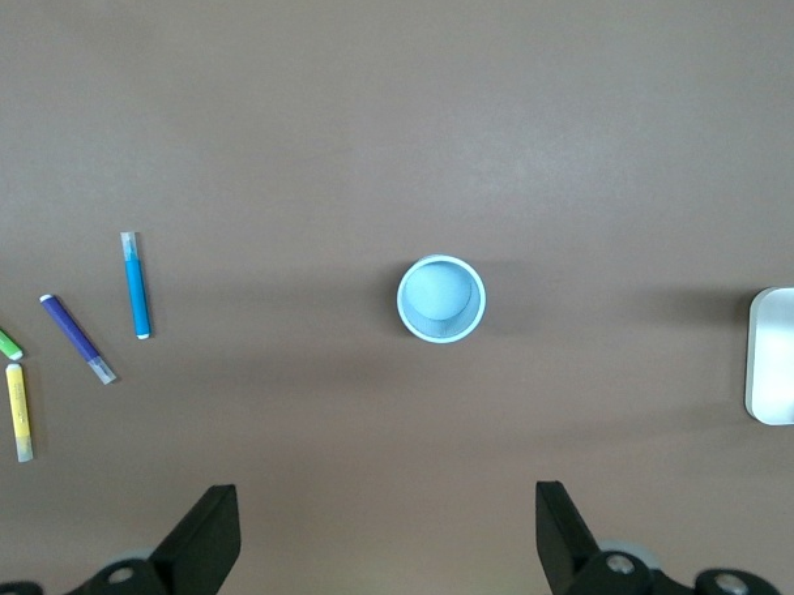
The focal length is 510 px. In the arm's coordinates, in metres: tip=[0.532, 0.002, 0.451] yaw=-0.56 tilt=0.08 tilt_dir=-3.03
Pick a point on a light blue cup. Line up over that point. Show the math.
Light blue cup: pixel (442, 298)
Spot straight below the gripper: (431, 295)
Offset right in the picture ≈ 0.012 m
Offset up in the picture ≈ -0.003 m
Picture right, in the arm's axes = (cos(yaw), sin(yaw)) = (cos(-0.56), sin(-0.56)) = (0.847, -0.531)
Picture up, in the arm's axes = (-sin(yaw), cos(yaw)) = (0.531, 0.847)
Move = offset right * picture right + offset up * picture up = 0.012 * (0.847, -0.531) + (-0.003) * (0.531, 0.847) = (0.009, -0.009) m
Target = tip + move = (0.532, 0.002) + (0.009, -0.009) = (0.541, -0.007) m
Length of the move = sqrt(0.009^2 + (-0.009)^2) = 0.013 m
Lined up to begin with (within 0.02 m)? 0.013 < 0.02, so yes
